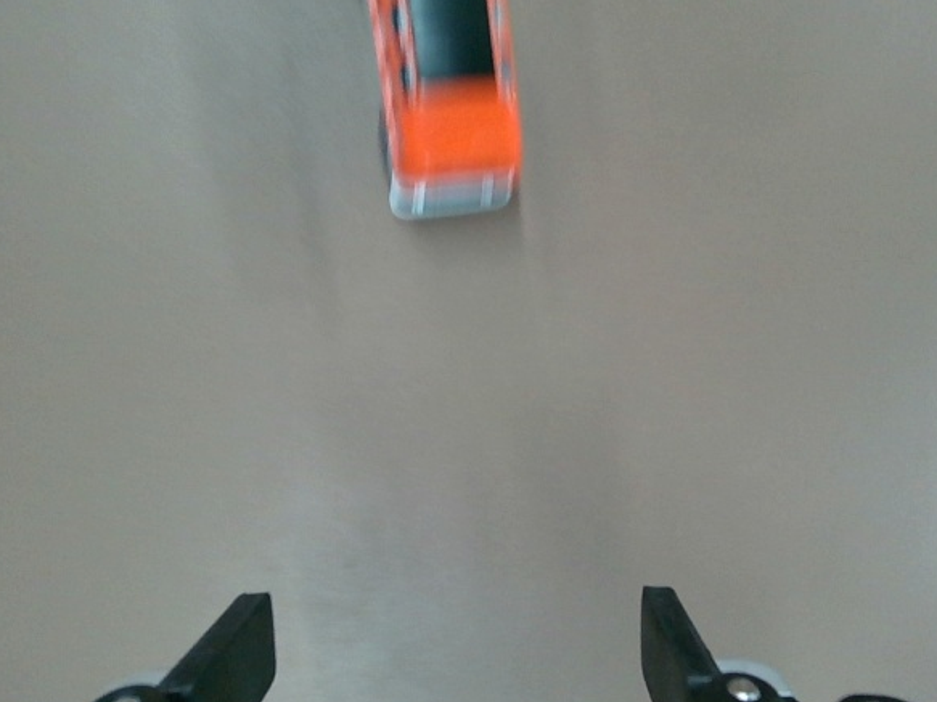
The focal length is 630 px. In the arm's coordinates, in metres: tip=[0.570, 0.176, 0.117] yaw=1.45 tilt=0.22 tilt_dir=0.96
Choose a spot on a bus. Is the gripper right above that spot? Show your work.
Bus: pixel (444, 95)
Spot straight below the gripper: (423, 451)
Gap right in the image ≈ 0.009 m
Gap up in the image ≈ 0.144 m
Image right, in the arm's axes = (cos(yaw), sin(yaw)) = (cos(1.45), sin(1.45)) = (0.121, 0.993)
Image up, in the arm's axes = (-sin(yaw), cos(yaw)) = (-0.993, 0.121)
Move = gap right * image right + gap up * image up = 0.009 * (0.121, 0.993) + 0.144 * (-0.993, 0.121) = (-0.142, 0.026) m
New position = tip + move = (0.570, 0.176) + (-0.142, 0.026) = (0.428, 0.202) m
Length of the move = sqrt((-0.142)^2 + 0.026^2) = 0.144 m
Lined up (within 0.02 m)? 0.144 >= 0.02, so no
